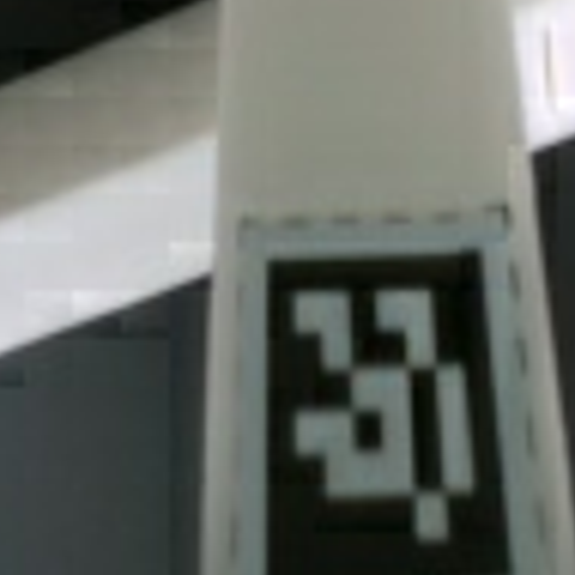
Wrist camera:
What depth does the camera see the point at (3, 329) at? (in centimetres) 22cm.
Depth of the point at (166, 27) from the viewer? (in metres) 0.22m.
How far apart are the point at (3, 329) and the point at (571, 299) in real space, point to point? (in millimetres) 146mm.
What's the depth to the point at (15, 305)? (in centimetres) 22cm.
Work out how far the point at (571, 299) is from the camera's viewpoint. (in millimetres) 257mm.
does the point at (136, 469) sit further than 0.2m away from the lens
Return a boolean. True
